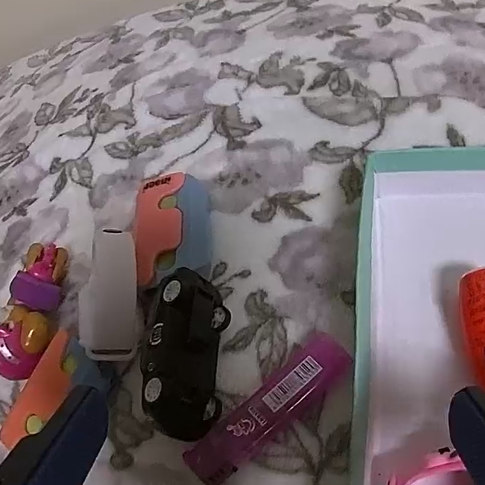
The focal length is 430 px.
measured depth of the purple tube near <321, 358> (inches) = 7
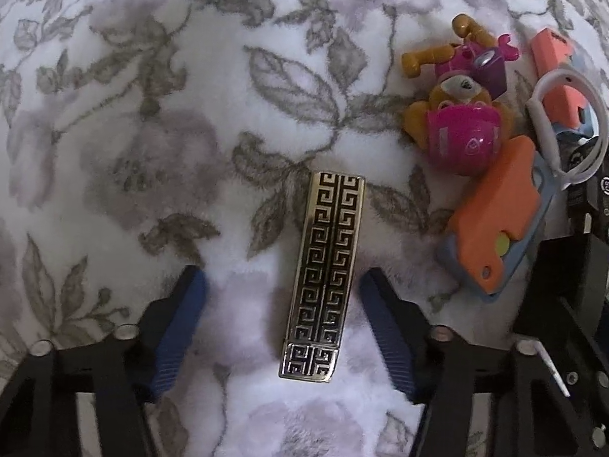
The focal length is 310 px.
measured depth of the grey floral cover (inches) = 5
